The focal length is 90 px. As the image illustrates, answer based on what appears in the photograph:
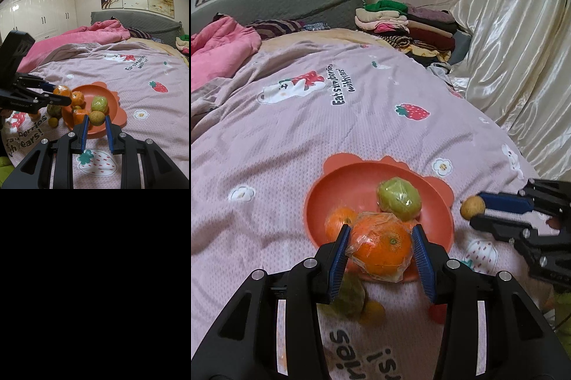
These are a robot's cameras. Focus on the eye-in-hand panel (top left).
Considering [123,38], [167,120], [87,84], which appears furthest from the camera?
[123,38]

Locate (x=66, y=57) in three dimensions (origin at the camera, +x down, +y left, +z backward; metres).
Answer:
(-0.211, 0.158, -0.463)

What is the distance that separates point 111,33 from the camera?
0.694 metres

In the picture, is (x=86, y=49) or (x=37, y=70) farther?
(x=86, y=49)

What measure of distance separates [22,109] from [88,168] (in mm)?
145

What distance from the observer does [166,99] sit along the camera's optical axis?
0.199 m

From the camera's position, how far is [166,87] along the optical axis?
24.0 cm

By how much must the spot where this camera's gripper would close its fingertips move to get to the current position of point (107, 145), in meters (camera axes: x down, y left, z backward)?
(0.057, -0.020, -0.018)

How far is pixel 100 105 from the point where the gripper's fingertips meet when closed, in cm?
6.0

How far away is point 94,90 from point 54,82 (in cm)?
17.9

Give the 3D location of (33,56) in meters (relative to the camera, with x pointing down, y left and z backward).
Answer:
(-0.224, 0.364, -0.403)

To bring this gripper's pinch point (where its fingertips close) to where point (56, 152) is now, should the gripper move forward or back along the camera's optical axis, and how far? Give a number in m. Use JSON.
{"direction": "back", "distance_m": 0.065}

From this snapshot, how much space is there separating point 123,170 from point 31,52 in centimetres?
64.5

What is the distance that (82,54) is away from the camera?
0.467 meters

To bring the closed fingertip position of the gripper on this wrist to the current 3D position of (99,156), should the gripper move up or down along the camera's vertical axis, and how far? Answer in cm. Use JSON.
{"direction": "down", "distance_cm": 7.5}

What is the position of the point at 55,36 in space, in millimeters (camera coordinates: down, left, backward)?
(-1650, 1126, -1963)

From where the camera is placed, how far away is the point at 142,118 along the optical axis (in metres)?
0.174

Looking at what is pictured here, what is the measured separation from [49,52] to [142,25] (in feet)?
6.022

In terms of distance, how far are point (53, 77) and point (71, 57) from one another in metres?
0.214

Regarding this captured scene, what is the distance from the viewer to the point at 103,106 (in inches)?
7.34

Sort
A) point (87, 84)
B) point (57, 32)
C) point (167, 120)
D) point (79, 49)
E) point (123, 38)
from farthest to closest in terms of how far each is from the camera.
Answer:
point (57, 32) → point (123, 38) → point (79, 49) → point (87, 84) → point (167, 120)

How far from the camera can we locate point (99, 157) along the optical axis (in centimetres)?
13.2

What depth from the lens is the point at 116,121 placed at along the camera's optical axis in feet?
0.546

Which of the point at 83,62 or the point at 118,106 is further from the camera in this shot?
the point at 83,62

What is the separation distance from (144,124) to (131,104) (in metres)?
0.066

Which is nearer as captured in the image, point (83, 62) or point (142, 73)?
point (142, 73)

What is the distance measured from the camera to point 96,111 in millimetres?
130
